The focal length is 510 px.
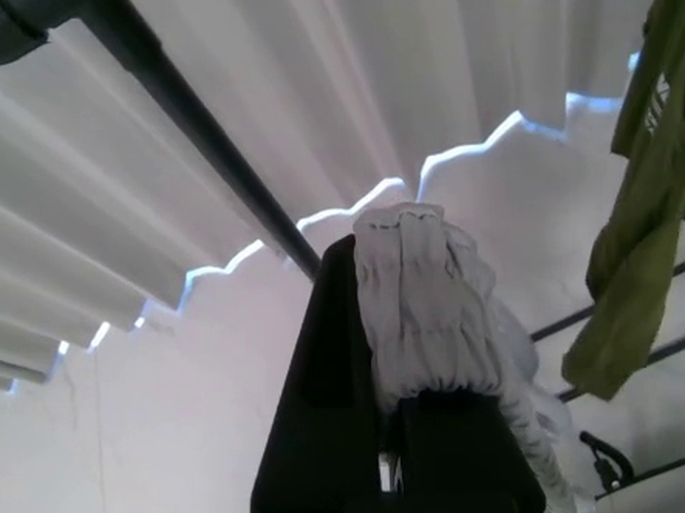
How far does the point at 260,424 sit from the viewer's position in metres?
1.263

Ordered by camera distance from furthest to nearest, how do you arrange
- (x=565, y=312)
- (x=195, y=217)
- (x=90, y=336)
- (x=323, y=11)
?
(x=90, y=336), (x=195, y=217), (x=565, y=312), (x=323, y=11)

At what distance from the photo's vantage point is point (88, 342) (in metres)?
1.557

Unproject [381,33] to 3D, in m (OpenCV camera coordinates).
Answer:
(0.079, -0.462, 1.044)

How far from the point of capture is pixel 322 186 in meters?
1.391

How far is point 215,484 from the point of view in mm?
1230

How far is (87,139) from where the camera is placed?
1.028m

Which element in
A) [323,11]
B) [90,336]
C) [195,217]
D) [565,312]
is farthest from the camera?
[90,336]

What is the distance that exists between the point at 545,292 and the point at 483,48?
1.906 feet

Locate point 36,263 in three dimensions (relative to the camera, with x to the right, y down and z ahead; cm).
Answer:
(-76.5, 1.7, 121.3)

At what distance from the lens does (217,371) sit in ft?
4.510

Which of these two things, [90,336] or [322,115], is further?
[90,336]

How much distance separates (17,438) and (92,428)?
0.958 ft

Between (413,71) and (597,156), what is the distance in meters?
0.531

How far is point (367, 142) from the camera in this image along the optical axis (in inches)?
51.24

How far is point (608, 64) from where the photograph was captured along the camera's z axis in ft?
4.115

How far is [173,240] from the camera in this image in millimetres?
1384

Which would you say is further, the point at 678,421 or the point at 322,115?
the point at 322,115

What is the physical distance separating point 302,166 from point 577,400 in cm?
83.8

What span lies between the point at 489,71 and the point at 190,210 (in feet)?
2.702

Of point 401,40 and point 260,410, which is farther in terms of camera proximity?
point 260,410

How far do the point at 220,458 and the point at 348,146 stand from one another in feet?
2.838

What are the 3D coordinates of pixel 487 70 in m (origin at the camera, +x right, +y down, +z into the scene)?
(0.347, -0.447, 1.219)
